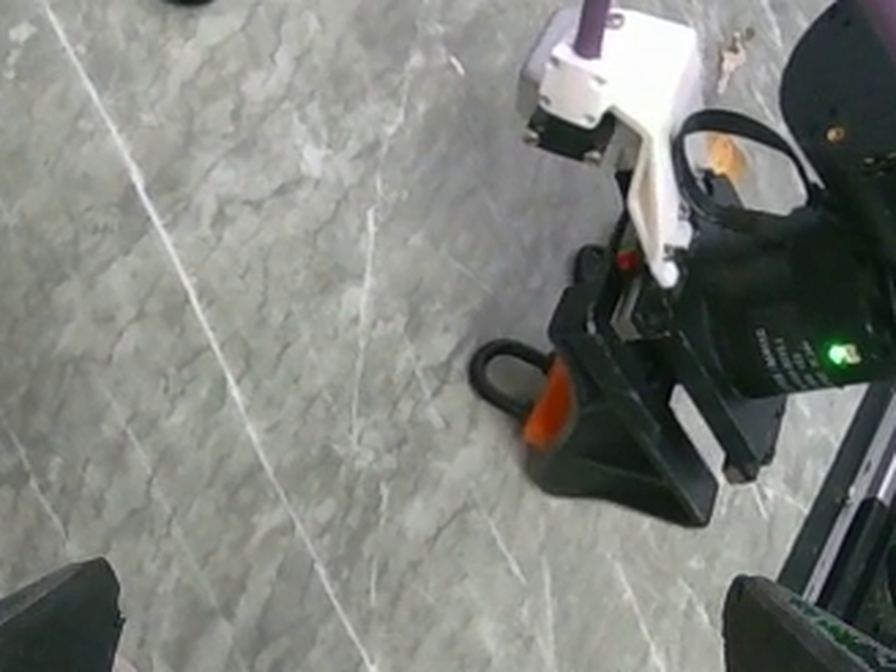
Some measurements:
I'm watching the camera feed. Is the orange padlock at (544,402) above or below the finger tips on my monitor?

Above.

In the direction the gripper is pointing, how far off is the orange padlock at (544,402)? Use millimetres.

211 mm.

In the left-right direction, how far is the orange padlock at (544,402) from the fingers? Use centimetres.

4 cm to the right.

